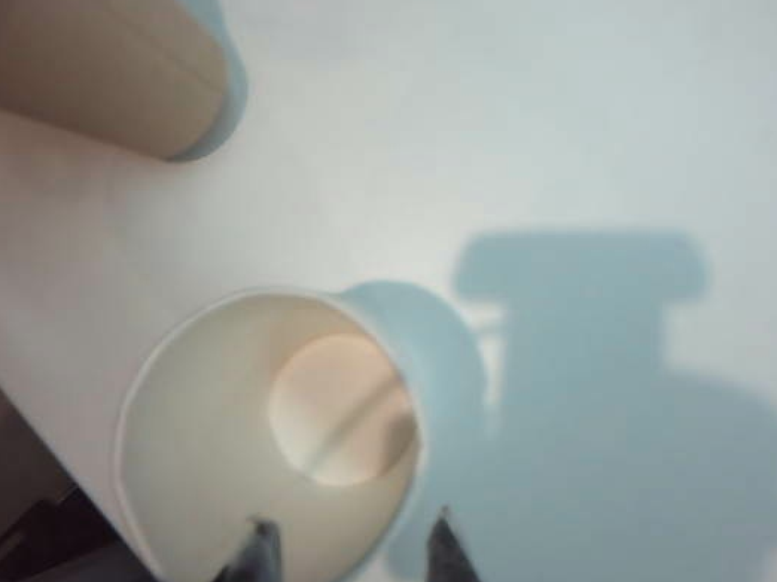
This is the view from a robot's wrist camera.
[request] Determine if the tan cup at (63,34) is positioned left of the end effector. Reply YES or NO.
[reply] YES
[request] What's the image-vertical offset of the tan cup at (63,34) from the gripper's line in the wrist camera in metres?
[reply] 0.041m up
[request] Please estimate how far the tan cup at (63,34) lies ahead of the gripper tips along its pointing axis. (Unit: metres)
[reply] 0.108m
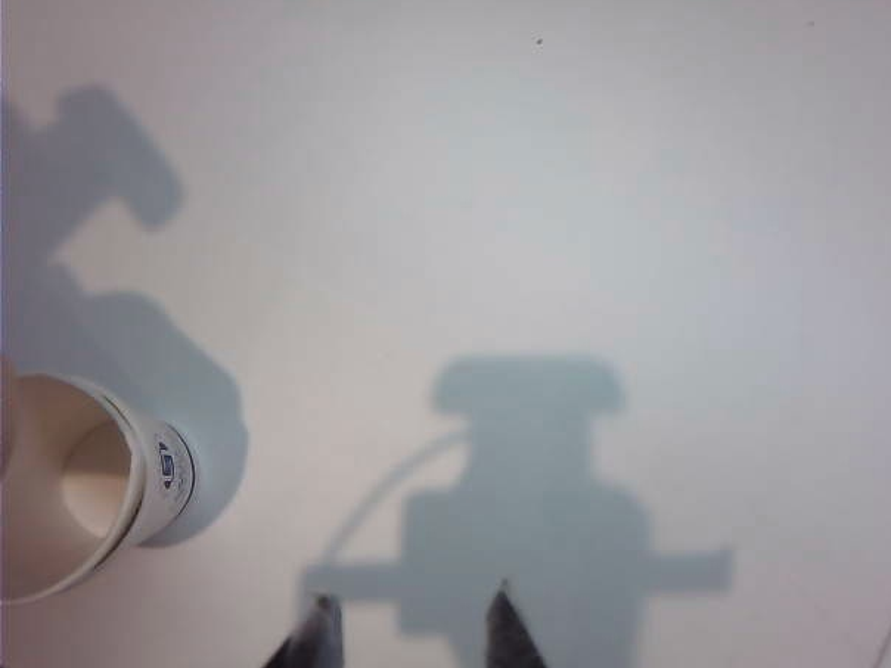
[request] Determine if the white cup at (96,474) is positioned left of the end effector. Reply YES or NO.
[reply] YES
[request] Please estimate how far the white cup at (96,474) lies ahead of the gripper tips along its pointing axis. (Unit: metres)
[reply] 0.159m
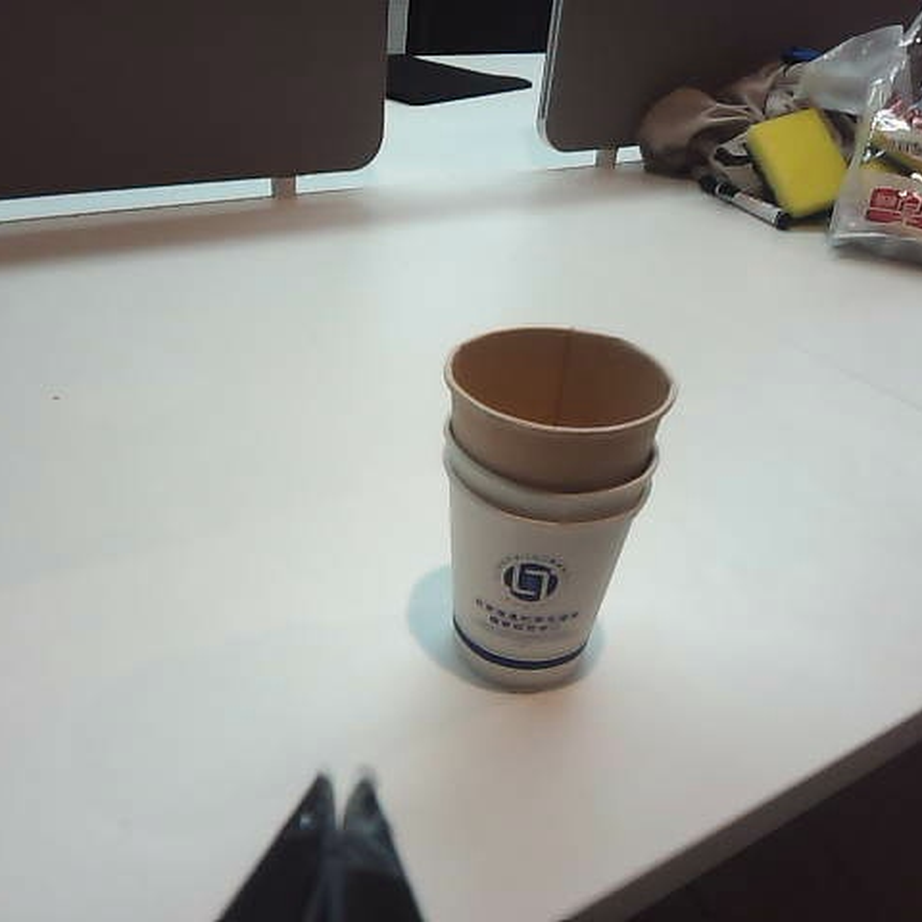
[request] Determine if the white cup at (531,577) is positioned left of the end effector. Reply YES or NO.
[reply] NO
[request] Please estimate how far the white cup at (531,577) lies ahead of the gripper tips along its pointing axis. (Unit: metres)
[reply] 0.175m
